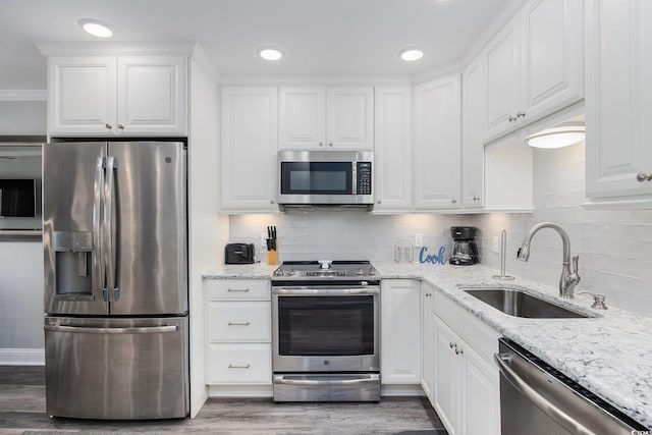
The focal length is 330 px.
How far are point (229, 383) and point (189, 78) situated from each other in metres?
2.18

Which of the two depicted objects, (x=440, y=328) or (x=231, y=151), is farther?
(x=231, y=151)

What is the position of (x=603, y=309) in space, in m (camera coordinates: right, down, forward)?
(1.24, 0.41, 1.48)

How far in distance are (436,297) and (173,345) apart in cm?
174

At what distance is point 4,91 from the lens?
3.05 m

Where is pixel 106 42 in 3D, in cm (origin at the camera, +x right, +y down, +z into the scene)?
(-146, -116, 220)

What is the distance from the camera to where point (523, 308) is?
1.94 meters

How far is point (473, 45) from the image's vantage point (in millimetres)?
2275

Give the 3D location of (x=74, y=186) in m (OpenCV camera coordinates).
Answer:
(-1.61, -0.20, 2.13)

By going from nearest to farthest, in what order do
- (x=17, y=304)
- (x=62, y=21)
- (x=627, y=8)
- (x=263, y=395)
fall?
(x=627, y=8) → (x=62, y=21) → (x=263, y=395) → (x=17, y=304)

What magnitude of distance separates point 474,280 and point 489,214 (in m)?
0.82

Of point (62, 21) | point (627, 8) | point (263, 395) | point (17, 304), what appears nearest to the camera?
point (627, 8)

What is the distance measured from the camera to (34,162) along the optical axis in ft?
9.90

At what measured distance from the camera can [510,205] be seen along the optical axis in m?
2.19

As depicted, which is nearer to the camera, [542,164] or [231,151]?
[542,164]

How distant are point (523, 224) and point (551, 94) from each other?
3.49ft

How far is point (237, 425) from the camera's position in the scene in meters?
2.19

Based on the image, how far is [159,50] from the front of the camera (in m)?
2.22

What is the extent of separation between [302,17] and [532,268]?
211 cm

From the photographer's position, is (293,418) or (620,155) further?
(293,418)

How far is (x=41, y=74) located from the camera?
9.03 feet

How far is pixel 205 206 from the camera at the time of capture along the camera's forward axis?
2.47 m

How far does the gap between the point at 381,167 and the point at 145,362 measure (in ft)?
7.28
